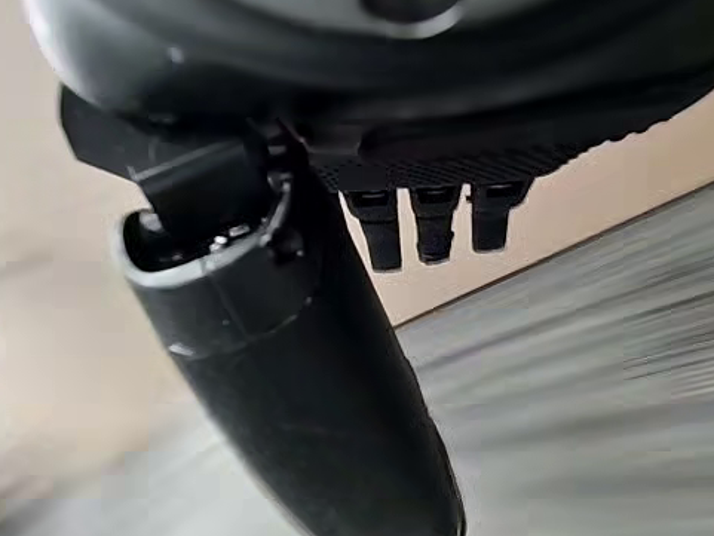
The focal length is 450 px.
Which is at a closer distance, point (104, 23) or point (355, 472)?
point (104, 23)

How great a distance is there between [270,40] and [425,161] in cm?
3.0

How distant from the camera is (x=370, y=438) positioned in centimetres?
6.7

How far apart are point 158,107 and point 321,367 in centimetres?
3.5

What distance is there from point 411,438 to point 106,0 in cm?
6.7

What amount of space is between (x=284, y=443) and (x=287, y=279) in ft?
0.082

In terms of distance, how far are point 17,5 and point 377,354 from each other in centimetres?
42.3

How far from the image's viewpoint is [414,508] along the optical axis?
0.078m

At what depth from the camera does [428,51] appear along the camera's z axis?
48 millimetres

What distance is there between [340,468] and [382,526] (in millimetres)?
19

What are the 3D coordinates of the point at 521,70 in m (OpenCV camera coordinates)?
(0.018, -0.022, 0.051)

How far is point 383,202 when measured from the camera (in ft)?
0.423

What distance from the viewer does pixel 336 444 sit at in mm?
65

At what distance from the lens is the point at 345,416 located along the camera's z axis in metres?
0.064

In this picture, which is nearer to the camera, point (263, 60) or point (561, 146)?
point (263, 60)

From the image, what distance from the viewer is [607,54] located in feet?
0.161

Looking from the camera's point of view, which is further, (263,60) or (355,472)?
(355,472)

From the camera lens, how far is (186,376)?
59mm

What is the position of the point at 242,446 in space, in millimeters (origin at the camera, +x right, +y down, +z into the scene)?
(-16, 25, 63)

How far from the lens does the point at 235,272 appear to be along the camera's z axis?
52 mm

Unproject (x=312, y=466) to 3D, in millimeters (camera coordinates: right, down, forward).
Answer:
(-7, 30, 66)
